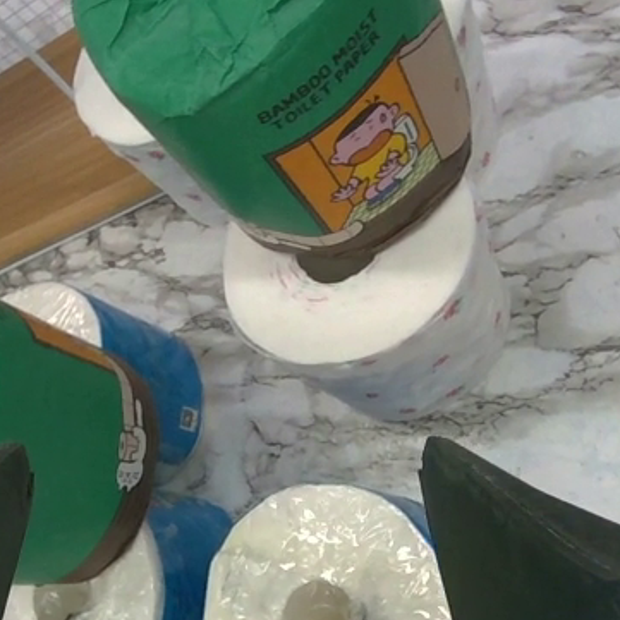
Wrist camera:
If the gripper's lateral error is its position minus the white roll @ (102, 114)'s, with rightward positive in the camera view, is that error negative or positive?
positive
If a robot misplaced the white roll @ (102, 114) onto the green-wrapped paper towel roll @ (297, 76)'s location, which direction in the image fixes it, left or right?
left
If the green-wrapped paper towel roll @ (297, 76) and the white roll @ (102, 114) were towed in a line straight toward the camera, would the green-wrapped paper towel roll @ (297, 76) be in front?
yes
